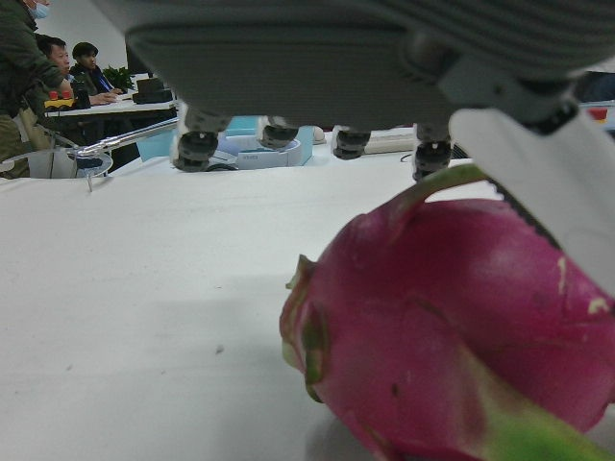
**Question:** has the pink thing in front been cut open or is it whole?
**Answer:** looks whole

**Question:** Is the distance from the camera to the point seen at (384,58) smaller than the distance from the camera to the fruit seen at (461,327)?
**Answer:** yes

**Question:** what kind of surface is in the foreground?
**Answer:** it's a plain white tabletop with a few small dark specks on it.

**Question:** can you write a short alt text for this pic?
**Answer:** a robot hand hovers over a dragon fruit on a white table, with people in the background.

